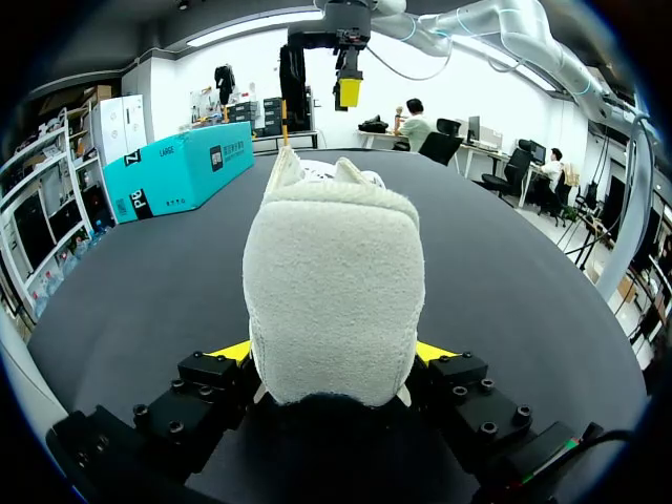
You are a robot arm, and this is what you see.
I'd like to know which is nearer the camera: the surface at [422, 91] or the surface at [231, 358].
The surface at [231, 358]
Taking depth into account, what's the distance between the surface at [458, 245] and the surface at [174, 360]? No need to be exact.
Approx. 33 centimeters
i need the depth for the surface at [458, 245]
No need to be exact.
Approx. 25 centimeters
